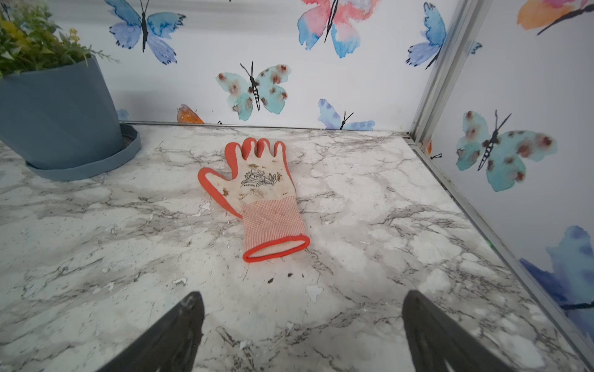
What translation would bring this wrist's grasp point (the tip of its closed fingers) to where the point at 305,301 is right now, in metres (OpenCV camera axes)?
(0.006, 0.050, 0.098)

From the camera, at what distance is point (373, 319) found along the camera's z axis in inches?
7.32

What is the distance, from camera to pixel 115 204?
26.3cm

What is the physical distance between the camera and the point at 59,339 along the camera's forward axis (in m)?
0.159

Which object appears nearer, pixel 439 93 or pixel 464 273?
pixel 464 273

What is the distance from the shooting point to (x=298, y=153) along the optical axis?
37.8cm

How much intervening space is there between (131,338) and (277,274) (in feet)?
0.403

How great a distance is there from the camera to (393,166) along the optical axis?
36.8 centimetres

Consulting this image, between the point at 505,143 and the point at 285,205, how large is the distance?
1.143ft

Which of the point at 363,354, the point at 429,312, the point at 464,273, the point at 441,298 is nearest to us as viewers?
the point at 429,312

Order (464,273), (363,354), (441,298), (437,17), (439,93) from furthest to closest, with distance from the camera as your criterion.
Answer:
(439,93)
(437,17)
(464,273)
(441,298)
(363,354)

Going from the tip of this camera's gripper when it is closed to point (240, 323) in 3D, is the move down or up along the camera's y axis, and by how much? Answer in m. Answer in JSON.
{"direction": "down", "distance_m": 0.059}

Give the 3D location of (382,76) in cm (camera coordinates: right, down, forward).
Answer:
(17.3, -20.8, 43.0)

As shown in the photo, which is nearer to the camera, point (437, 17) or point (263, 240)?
point (263, 240)

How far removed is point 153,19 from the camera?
0.368 meters

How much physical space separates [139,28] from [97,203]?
0.308 meters

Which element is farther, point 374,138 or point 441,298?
point 374,138

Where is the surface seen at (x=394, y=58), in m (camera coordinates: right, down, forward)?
(0.191, -0.233, 0.412)

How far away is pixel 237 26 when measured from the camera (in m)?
0.377

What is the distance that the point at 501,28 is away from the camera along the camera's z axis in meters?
0.327

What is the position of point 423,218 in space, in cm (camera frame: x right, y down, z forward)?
(16.8, 4.2, 28.0)

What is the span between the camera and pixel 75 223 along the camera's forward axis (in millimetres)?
239

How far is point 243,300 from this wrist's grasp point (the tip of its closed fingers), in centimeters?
11.8

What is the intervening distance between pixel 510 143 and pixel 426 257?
232mm

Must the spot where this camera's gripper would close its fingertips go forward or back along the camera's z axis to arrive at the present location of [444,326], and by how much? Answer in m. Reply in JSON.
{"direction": "back", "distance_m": 0.023}

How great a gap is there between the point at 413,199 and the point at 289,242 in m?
0.202

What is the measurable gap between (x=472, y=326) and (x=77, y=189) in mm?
471
